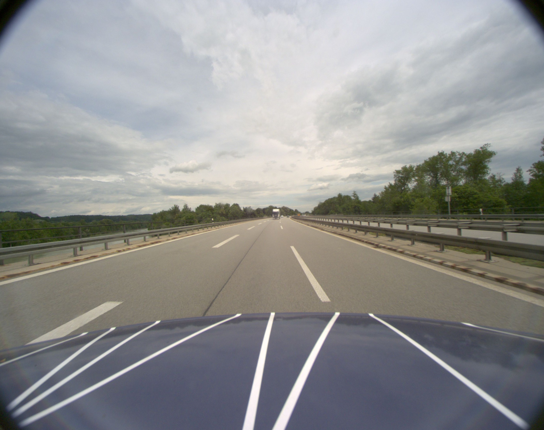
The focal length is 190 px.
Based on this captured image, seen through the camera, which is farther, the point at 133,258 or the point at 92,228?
the point at 92,228

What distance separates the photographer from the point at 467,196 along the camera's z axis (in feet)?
180

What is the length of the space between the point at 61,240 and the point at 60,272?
2864 millimetres

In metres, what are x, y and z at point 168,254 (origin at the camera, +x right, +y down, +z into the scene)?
(-4.60, 1.63, 8.40)

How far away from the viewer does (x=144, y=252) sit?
8.87 metres

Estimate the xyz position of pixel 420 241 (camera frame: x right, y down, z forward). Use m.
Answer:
(5.17, 0.84, 6.71)

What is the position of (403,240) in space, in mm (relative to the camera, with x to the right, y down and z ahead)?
(6130, 1074, 8986)

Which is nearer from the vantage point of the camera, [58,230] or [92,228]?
[58,230]

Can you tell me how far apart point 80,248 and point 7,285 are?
2.58 meters

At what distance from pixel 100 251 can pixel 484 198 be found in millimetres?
72371

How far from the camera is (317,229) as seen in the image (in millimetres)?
19388

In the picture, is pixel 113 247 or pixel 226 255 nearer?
pixel 226 255

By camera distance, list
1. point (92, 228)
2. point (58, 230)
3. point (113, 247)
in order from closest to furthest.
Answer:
1. point (58, 230)
2. point (92, 228)
3. point (113, 247)

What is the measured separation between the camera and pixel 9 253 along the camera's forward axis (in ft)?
17.4

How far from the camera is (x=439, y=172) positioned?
7114 cm

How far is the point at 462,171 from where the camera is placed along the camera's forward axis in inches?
2714

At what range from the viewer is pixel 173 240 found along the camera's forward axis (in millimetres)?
12957

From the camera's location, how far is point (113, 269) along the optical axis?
6182 millimetres

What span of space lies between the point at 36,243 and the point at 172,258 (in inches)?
184

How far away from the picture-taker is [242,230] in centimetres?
2037

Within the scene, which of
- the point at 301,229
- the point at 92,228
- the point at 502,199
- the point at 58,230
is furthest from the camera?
the point at 502,199

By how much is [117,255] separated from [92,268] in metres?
2.09

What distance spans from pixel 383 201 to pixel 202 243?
78531 millimetres
